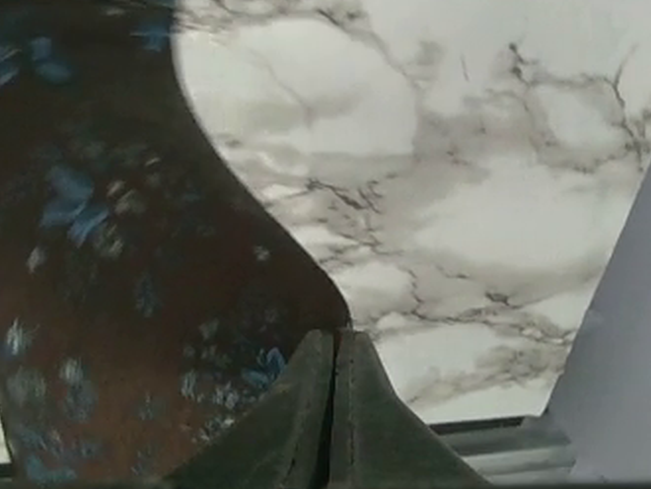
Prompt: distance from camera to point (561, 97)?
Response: about 30.8 cm

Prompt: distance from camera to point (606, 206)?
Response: about 34.8 cm

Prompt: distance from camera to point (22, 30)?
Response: about 20.9 cm

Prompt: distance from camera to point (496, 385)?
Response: about 39.8 cm

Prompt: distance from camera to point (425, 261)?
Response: about 33.7 cm

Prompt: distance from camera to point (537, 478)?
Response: about 44.2 cm

